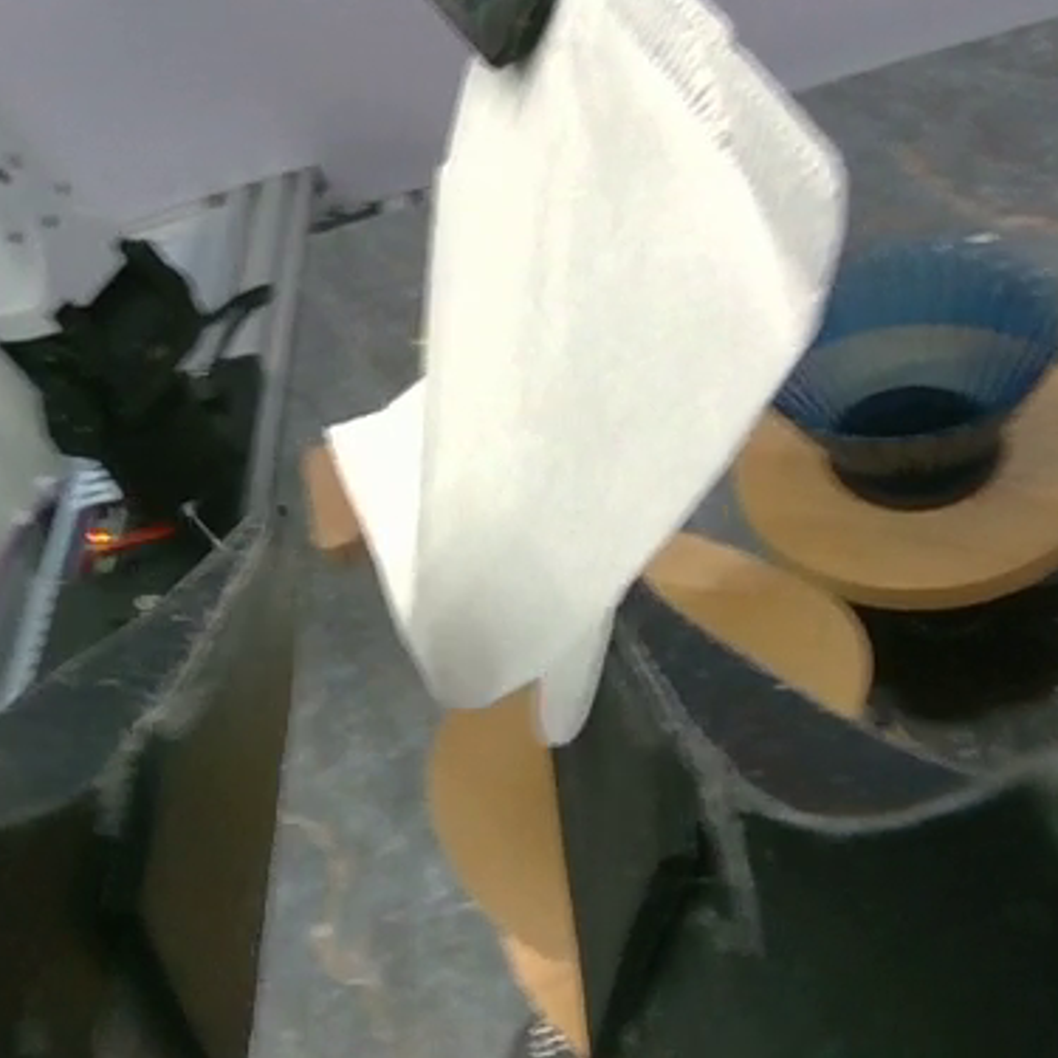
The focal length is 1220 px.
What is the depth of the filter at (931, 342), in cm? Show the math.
Physical size ≈ 9.4 cm
Opposite edges: (848, 484), (990, 244)
Apparent size = √((990 - 848)² + (484 - 244)²) = 279 px
Distance = focal length × physical size / apparent size = 1220 × 9.4 / 279 = 41.1 cm
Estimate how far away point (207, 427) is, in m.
0.64
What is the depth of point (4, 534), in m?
0.69
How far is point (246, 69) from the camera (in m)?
0.84
